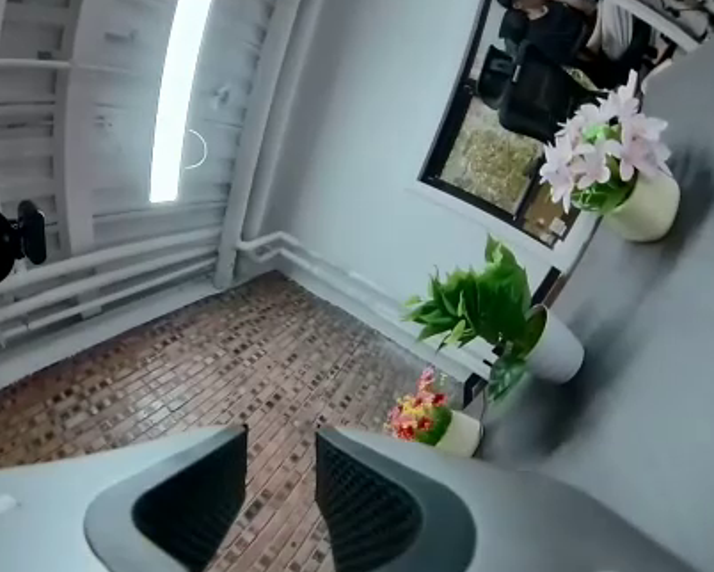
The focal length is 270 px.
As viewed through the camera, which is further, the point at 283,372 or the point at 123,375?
the point at 283,372

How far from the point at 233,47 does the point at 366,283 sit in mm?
2058

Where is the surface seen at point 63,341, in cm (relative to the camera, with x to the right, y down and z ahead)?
(-160.2, 31.4, 90.4)

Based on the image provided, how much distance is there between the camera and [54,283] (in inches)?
32.61

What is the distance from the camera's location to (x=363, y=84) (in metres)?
1.940

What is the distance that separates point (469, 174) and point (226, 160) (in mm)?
1887

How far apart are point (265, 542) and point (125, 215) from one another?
6.324 ft

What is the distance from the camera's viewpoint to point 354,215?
2322mm

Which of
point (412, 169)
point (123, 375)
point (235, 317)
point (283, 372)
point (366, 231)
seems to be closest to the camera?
point (123, 375)

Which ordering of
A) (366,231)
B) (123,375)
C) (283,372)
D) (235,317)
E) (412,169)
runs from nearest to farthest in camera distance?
(123,375), (283,372), (235,317), (412,169), (366,231)

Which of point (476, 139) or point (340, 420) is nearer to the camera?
point (340, 420)

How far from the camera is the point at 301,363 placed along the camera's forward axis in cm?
156.1

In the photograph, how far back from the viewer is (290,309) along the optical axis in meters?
1.914

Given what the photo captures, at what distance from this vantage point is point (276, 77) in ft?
5.095

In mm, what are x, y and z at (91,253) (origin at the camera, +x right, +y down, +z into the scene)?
(-1451, -205, 1023)

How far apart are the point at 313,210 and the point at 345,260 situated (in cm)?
55.4

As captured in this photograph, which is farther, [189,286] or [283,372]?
[189,286]

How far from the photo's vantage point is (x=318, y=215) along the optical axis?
8.001 ft

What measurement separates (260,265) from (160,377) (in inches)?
51.82

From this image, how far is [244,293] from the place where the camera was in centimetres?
185.8

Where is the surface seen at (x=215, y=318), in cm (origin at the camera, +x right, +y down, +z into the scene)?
(-90.5, 21.5, 156.0)

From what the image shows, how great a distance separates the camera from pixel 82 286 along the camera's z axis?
918 mm

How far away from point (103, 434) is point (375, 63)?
2.975 metres
